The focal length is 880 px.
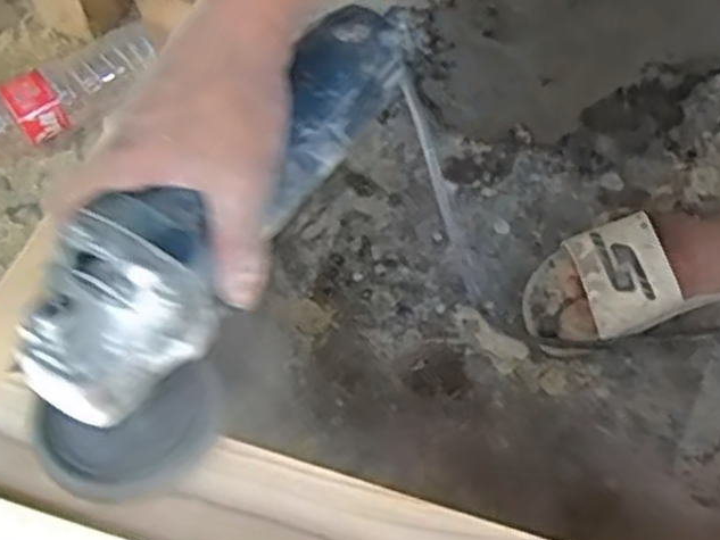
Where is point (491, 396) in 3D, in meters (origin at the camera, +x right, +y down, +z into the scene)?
(0.118, 0.113, 0.778)

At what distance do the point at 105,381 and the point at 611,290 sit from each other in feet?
1.63

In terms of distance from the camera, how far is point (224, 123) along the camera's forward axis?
0.40 m

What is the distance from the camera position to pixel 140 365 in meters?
0.41

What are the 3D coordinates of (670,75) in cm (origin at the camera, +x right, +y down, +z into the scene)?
(34.4, -21.6, 95.6)

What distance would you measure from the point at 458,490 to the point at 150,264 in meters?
0.43

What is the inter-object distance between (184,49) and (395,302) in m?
0.46

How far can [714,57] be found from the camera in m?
0.97

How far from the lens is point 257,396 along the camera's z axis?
782mm

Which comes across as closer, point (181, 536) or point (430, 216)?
point (181, 536)

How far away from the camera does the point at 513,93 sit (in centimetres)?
96.2

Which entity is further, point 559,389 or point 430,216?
point 430,216

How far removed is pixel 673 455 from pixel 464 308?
22.7cm

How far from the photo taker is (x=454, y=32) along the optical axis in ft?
3.31

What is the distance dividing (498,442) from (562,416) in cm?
6.2

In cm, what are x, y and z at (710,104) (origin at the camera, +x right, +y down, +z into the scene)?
(37.9, -18.0, 92.9)

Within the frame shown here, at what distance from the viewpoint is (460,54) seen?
3.268 ft

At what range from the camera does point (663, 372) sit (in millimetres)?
776

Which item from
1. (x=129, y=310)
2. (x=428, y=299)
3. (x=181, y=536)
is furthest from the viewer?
(x=428, y=299)

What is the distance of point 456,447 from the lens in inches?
29.70

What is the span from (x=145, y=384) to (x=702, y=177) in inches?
26.01

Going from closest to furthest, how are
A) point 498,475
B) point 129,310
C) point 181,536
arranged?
1. point 129,310
2. point 181,536
3. point 498,475
